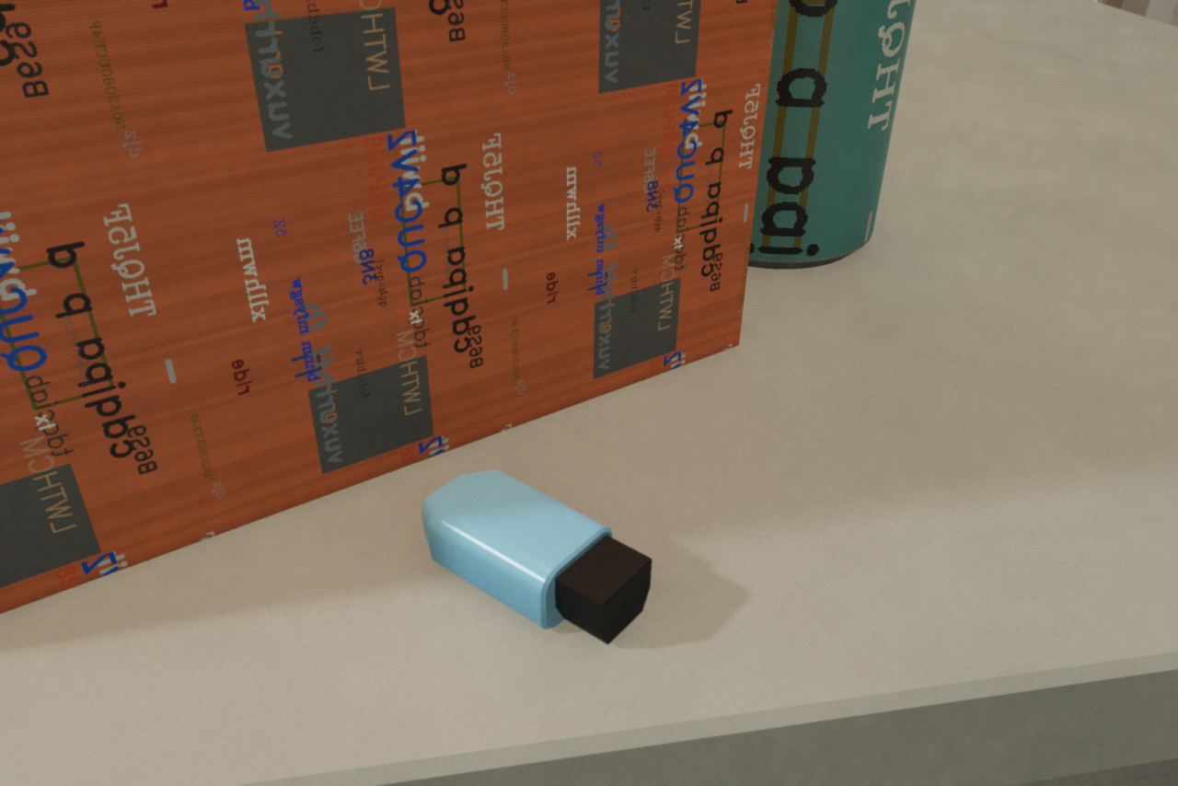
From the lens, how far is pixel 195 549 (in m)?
0.18

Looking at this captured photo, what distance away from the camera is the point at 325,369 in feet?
0.59

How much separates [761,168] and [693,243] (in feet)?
0.20

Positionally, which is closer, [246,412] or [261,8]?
[261,8]

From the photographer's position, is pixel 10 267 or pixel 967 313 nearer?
pixel 10 267

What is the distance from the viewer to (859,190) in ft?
0.91

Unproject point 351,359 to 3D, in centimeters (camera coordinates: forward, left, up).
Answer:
(18.2, 4.6, 0.6)

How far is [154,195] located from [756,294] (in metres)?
0.17

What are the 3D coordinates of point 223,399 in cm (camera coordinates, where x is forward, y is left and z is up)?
(17.1, 6.6, -0.1)

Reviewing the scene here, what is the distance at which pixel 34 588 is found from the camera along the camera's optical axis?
6.57 inches

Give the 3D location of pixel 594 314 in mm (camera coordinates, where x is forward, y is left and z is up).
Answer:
(213, -1, 18)

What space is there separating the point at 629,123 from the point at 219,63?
8.2 centimetres

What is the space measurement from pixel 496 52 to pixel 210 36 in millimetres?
49

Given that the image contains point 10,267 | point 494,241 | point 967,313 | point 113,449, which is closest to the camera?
point 10,267

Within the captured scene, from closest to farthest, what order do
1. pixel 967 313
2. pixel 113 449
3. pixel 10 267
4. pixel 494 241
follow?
pixel 10 267, pixel 113 449, pixel 494 241, pixel 967 313

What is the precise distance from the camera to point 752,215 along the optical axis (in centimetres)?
22.8

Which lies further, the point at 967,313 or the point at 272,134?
the point at 967,313

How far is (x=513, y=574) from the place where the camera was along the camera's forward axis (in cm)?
16.0

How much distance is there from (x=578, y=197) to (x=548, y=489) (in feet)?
0.20

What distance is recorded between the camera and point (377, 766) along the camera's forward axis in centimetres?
14.2

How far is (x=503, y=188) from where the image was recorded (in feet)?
0.61

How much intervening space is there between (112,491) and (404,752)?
0.232 feet

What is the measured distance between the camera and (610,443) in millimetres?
212
